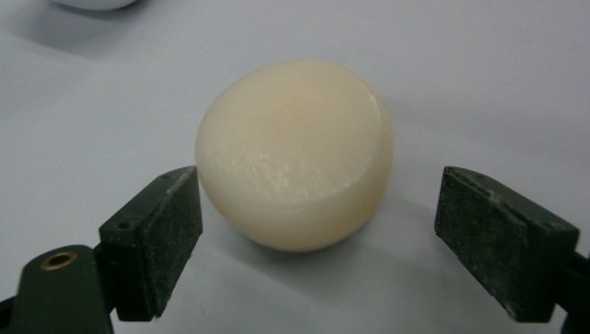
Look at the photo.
- closest between the point at (x=302, y=78) and the point at (x=181, y=68): The point at (x=302, y=78).
- more distant: the point at (x=459, y=80) or the point at (x=356, y=276): The point at (x=459, y=80).
- the point at (x=345, y=95) depth value: 9.7 cm.
- sensor-to-point at (x=547, y=60) distance: 12.8 cm.
- line length the point at (x=459, y=80) to the point at (x=356, y=276): 9.6 cm.
